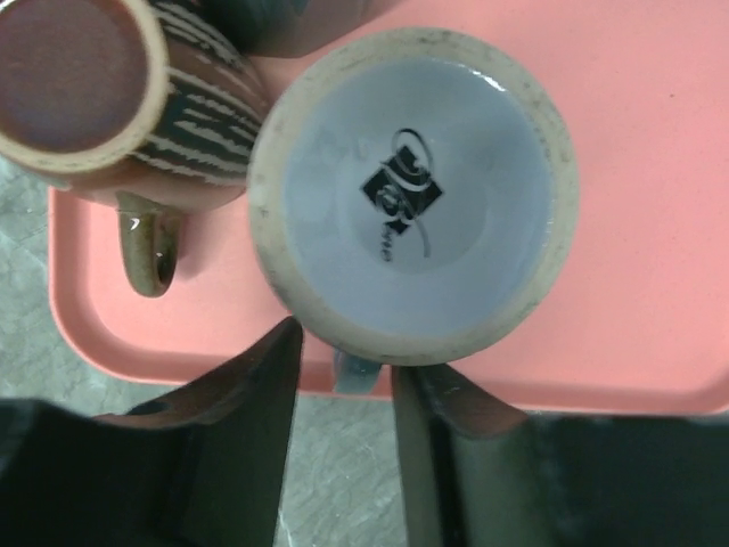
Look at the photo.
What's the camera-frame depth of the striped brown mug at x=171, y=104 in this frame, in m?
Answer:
About 0.090 metres.
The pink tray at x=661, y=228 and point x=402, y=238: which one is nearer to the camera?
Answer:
Point x=402, y=238 sits closer.
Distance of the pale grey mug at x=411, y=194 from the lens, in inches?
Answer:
3.7 inches or so.
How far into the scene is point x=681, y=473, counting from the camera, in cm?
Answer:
That's 3.2 centimetres.
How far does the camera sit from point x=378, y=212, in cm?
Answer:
Maybe 9.3 centimetres.
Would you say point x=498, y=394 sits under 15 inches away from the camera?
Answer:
yep
